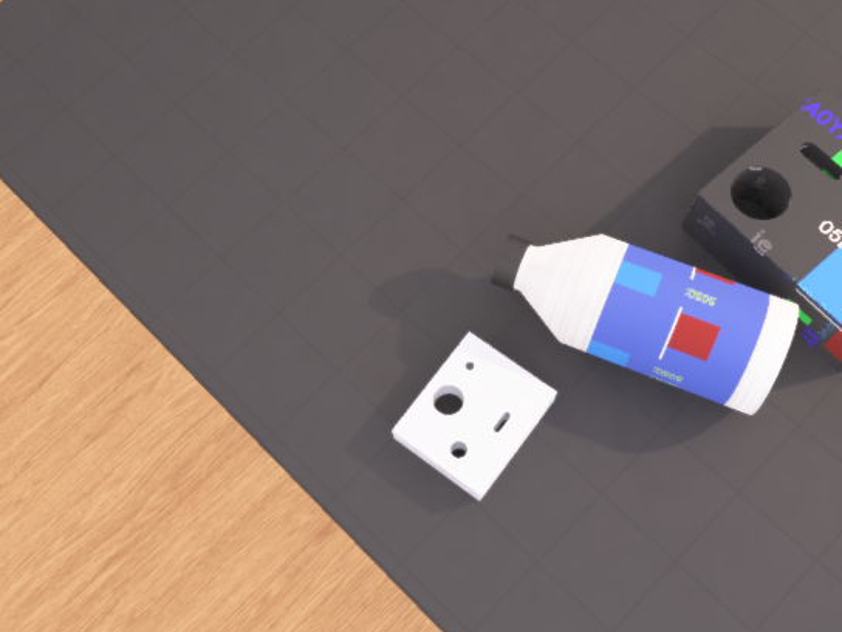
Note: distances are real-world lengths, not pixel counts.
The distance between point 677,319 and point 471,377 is 11.6 centimeters.
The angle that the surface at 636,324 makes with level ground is 37°.
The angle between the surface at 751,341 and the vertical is 75°.
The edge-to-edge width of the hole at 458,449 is 1.0 centimeters.
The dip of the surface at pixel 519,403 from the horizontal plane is 0°.
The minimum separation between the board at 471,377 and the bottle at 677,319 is 2.4 centimeters.
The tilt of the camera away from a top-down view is 21°.
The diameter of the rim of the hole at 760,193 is 3.3 centimeters.
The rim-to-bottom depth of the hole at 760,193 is 3.9 centimeters.
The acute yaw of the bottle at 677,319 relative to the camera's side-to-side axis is 24°.
